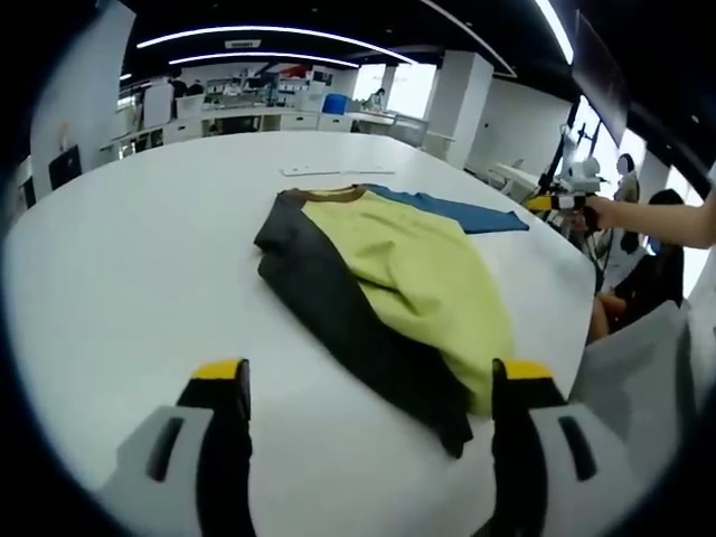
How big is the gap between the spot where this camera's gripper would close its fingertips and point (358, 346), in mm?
52

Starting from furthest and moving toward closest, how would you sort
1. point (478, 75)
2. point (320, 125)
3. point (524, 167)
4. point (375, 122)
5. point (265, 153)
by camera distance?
point (524, 167), point (478, 75), point (375, 122), point (320, 125), point (265, 153)

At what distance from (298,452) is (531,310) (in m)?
0.317

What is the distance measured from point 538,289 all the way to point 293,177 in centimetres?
50.1

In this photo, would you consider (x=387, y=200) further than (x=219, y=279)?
Yes

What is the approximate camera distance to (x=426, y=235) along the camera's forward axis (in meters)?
0.338

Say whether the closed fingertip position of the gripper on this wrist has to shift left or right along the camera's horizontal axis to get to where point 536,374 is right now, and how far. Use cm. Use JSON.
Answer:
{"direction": "right", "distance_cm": 7.8}

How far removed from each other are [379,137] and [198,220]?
3.590ft

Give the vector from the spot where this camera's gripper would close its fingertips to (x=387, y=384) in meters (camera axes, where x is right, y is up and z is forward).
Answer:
(0.017, -0.040, 0.034)

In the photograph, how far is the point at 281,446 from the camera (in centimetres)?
10.9

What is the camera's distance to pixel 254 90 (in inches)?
162.09

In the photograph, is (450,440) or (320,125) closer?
(450,440)

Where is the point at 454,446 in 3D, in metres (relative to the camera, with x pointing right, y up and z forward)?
(0.063, -0.133, 0.124)

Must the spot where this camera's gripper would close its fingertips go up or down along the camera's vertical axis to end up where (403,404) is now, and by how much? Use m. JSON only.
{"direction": "down", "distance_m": 0.054}

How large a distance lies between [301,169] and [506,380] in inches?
20.85

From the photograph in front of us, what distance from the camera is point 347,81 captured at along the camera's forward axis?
5.993 metres

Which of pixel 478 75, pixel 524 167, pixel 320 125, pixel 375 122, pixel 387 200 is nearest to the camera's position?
pixel 387 200

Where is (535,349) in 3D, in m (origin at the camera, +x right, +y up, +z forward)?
(0.195, -0.101, 0.210)

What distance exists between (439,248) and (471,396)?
20.9 centimetres

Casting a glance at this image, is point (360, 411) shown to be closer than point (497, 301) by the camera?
Yes

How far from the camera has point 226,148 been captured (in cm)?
58.4

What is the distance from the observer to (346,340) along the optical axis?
17.7 centimetres

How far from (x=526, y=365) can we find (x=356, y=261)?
0.193 m

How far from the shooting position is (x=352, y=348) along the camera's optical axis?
0.173 m

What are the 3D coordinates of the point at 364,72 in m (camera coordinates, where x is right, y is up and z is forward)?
(-0.128, 6.133, 5.776)

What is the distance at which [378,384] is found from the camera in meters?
0.160

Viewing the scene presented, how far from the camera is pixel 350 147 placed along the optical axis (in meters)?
0.774
